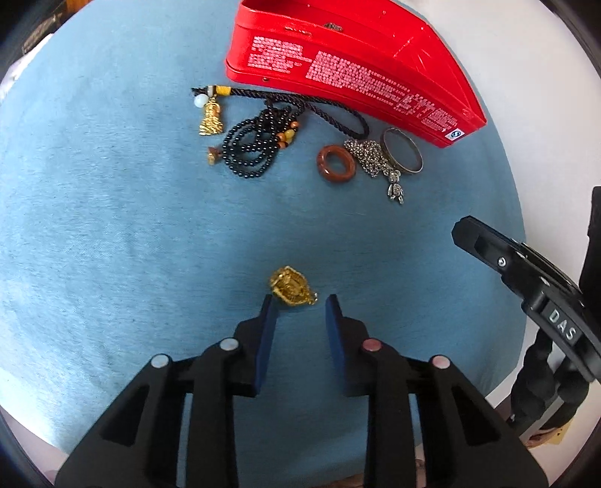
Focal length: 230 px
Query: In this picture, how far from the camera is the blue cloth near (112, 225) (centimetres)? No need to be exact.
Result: 10
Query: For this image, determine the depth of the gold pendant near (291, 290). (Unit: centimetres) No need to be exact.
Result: 12
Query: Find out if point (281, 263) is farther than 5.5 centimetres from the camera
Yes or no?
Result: Yes
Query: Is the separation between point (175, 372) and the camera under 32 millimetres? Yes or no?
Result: No
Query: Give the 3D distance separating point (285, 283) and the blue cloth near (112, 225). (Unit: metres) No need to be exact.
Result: 0.11
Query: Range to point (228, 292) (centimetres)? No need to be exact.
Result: 12
